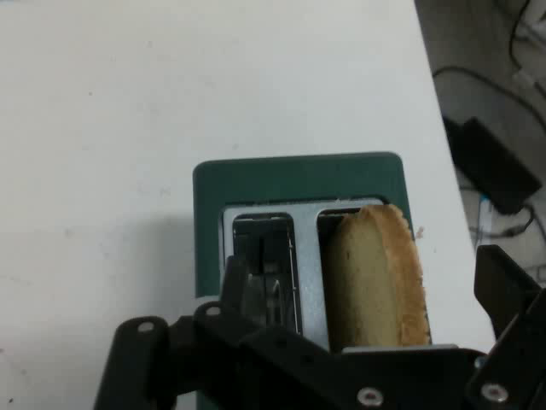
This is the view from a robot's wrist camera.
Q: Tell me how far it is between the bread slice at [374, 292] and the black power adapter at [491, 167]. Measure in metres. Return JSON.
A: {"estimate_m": 0.98}
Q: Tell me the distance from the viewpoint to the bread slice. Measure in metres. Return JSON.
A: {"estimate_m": 0.26}
